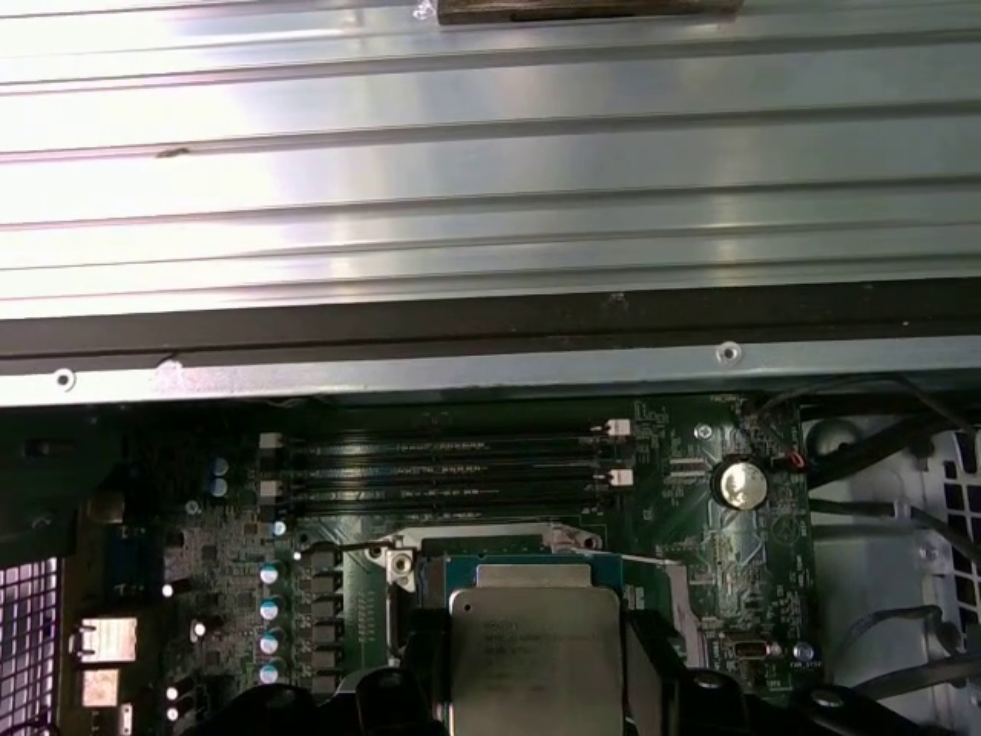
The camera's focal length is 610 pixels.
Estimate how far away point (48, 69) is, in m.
0.322
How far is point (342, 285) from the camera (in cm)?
30.1
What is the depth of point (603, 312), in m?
0.122
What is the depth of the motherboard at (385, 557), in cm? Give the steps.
Actual span ~ 30.5 cm
Edges: (105, 573), (811, 535)
Apparent span = sqrt((811 - 105)**2 + (573 - 535)**2) = 707 px
Depth = focal length * actual span / apparent span = 610 * 30.5 / 707 = 26.3 cm
